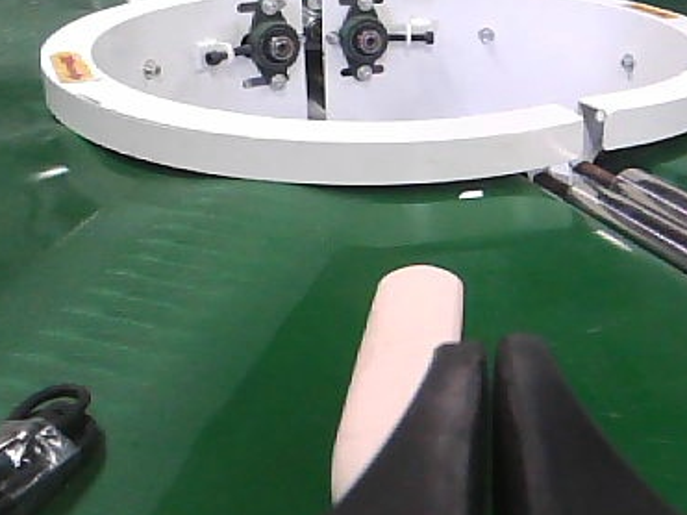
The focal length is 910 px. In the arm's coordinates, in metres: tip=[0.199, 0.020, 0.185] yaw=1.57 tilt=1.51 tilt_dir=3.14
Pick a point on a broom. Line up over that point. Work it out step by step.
Broom: pixel (395, 376)
Going straight down, the gripper lands: below the image
Offset right in the image ≈ -0.024 m
Offset up in the image ≈ 0.171 m
Image right, in the arm's axes = (cos(yaw), sin(yaw)) = (cos(1.57), sin(1.57)) = (0.001, 1.000)
Image up, in the arm's axes = (-sin(yaw), cos(yaw)) = (-1.000, 0.001)
Move = offset right × image right + offset up × image up = -0.024 × (0.001, 1.000) + 0.171 × (-1.000, 0.001) = (-0.171, -0.024) m
Goal = tip + move = (0.199, 0.020) + (-0.171, -0.024) = (0.028, -0.004) m
Length of the move = √((-0.171)² + (-0.024)²) = 0.173 m
Already lined up (within 0.02 m)? 0.173 ≥ 0.02, so no
